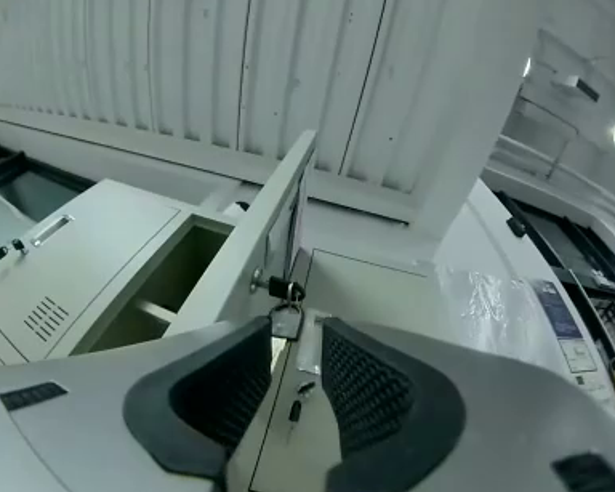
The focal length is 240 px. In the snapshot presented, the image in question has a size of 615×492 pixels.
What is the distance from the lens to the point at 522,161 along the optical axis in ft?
10.192

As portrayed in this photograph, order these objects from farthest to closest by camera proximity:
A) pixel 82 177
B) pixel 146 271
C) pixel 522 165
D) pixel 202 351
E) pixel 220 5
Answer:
pixel 522 165, pixel 82 177, pixel 220 5, pixel 146 271, pixel 202 351

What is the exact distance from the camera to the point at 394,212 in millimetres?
1474

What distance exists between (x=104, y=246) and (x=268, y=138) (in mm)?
1289

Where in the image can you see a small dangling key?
(282, 292)

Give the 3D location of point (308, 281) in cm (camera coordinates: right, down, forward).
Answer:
(0.2, 6.8, 46.7)

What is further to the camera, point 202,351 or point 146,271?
point 146,271

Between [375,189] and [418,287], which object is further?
[375,189]

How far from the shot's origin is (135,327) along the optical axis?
0.407m

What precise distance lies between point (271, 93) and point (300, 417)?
1.507 metres

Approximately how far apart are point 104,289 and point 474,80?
158.5 centimetres

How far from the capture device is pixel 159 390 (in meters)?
0.057

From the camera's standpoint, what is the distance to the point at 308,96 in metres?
1.250

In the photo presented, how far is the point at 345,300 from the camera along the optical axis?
45.3 cm

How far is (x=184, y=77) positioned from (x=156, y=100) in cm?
32.3

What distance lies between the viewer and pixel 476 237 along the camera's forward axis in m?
1.597

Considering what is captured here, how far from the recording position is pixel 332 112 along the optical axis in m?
1.293

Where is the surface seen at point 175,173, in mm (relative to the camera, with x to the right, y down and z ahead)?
(-867, -448, 1410)
